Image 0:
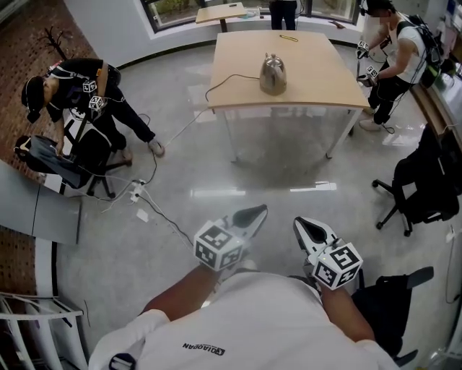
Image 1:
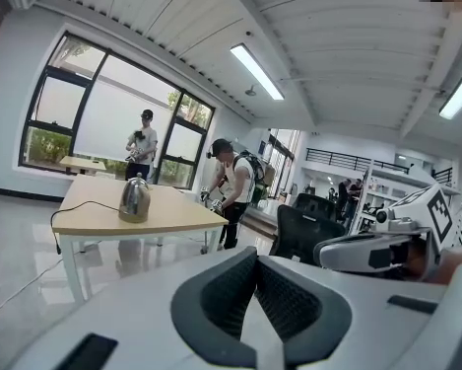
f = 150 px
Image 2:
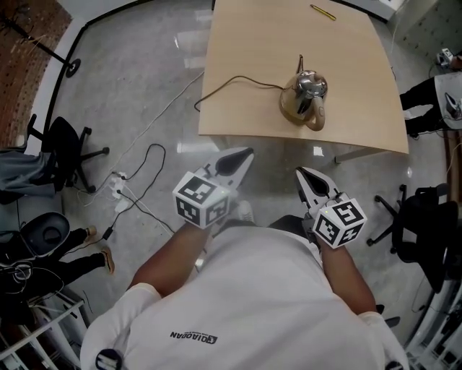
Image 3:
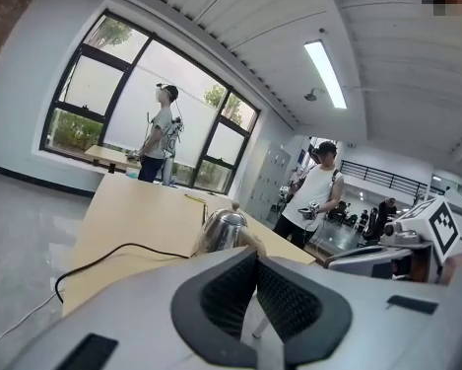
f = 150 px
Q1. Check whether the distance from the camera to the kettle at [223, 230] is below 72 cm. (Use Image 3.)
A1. Yep.

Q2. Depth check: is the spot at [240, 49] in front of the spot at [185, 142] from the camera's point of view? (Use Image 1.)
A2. Yep.

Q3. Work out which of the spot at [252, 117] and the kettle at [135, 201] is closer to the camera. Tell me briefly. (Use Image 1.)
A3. The kettle at [135, 201].

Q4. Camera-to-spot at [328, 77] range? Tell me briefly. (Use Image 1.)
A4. Somewhere near 157 cm.

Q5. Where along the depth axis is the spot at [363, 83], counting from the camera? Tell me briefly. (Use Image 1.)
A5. The depth is 131 cm.

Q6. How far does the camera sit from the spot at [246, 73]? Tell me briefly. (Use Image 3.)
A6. Close to 233 cm.

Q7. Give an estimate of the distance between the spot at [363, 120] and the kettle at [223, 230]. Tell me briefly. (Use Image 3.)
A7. They're about 290 cm apart.

